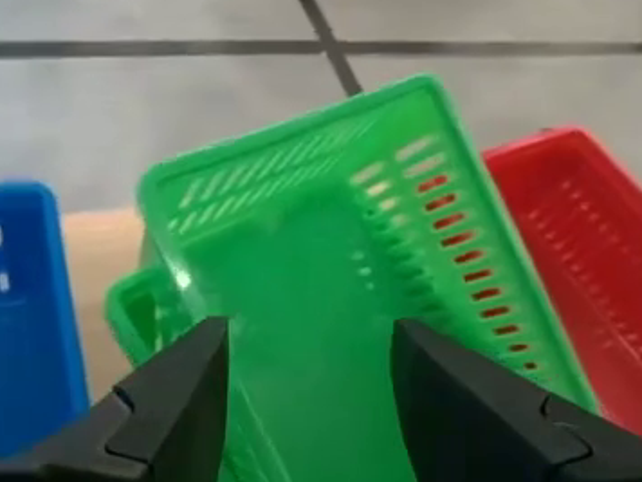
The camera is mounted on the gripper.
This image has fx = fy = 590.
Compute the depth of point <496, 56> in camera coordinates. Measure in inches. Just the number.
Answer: 92.0
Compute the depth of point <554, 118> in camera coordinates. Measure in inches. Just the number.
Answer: 86.4
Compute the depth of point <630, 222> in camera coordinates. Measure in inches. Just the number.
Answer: 12.5
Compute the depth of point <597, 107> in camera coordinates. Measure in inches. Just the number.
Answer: 91.7
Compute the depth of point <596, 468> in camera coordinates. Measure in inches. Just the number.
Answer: 2.3
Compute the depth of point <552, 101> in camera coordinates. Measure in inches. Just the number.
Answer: 88.9
